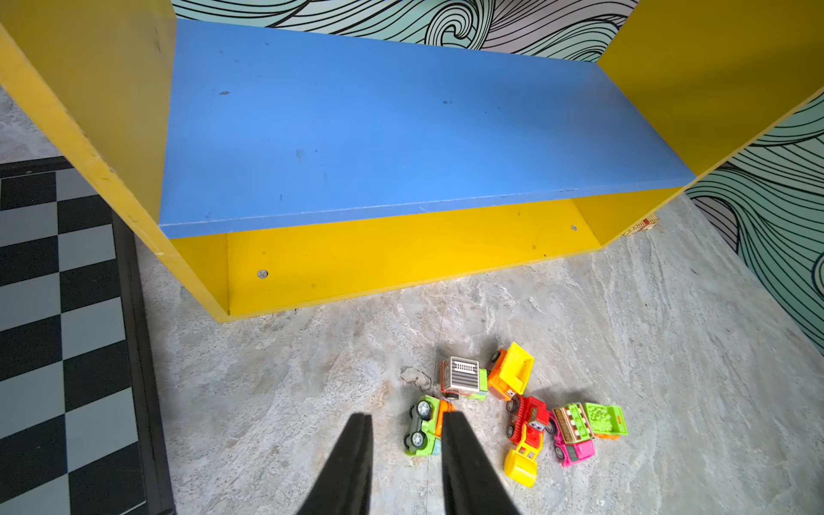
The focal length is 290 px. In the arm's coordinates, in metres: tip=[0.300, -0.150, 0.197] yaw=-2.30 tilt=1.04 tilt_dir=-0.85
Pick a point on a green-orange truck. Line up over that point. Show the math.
Green-orange truck: pixel (424, 425)
Spot straight below the gripper: (361, 445)
Offset right in the picture ≈ 0.050 m
Offset up in the picture ≈ 0.013 m
Picture right, in the arm's axes = (cos(yaw), sin(yaw)) = (cos(-2.30), sin(-2.30)) = (-0.666, -0.746)
Picture up, in the arm's axes = (-sin(yaw), cos(yaw)) = (0.746, -0.666)
Move = offset right × picture right + offset up × picture up = 0.050 × (-0.666, -0.746) + 0.013 × (0.746, -0.666) = (-0.024, -0.046) m
New position = tip + move = (0.300, -0.150) + (-0.024, -0.046) = (0.276, -0.196) m
Distance to move = √((-0.024)² + (-0.046)²) = 0.052 m
Lined up before the move (within 0.02 m)? 0.052 ≥ 0.02, so no
